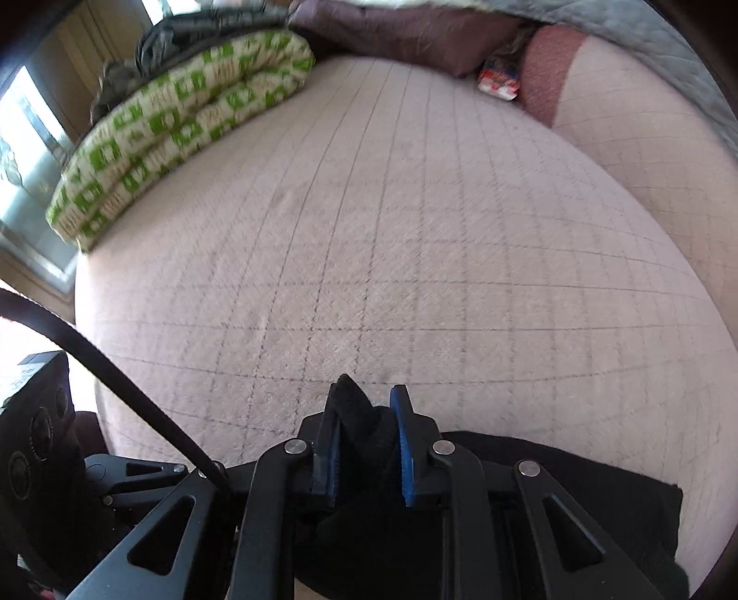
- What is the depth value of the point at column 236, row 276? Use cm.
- 23.6 cm
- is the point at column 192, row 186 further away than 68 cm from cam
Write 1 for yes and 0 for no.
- 0
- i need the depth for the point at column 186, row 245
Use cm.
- 26.4 cm
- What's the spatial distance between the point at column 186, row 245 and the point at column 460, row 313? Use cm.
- 28.9 cm
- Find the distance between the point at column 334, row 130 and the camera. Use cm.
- 30.5 cm
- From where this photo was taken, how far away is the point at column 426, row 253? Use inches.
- 8.8 in
